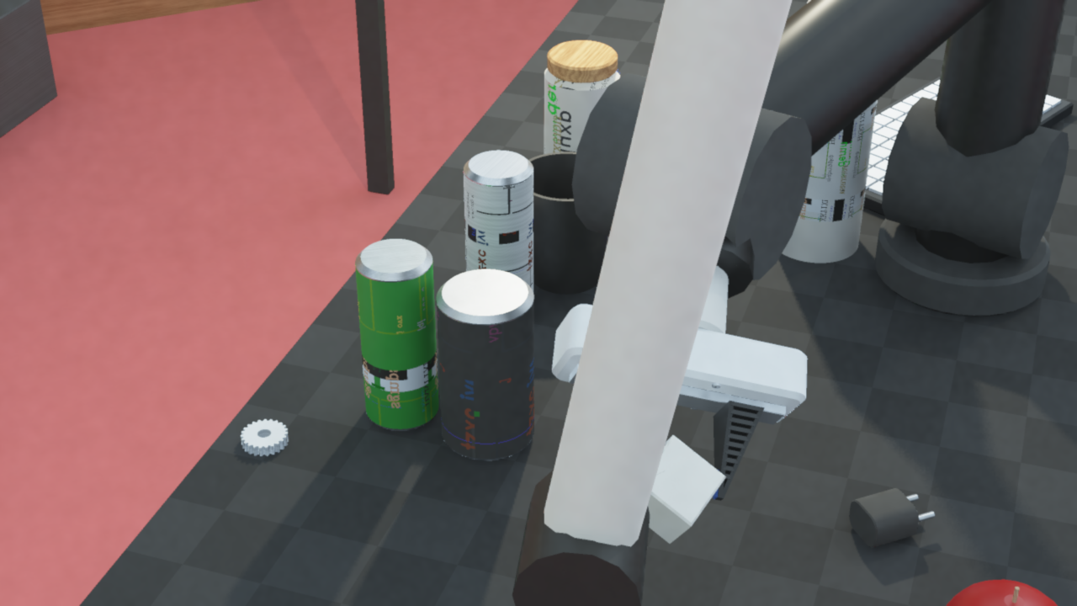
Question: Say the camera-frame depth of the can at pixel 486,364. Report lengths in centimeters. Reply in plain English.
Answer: That's 105.0 centimeters.

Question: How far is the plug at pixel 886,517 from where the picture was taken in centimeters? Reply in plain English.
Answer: 101.5 centimeters.

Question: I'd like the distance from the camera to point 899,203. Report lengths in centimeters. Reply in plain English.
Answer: Approximately 125.0 centimeters.

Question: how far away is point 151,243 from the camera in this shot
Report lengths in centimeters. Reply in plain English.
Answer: 318.9 centimeters from the camera.

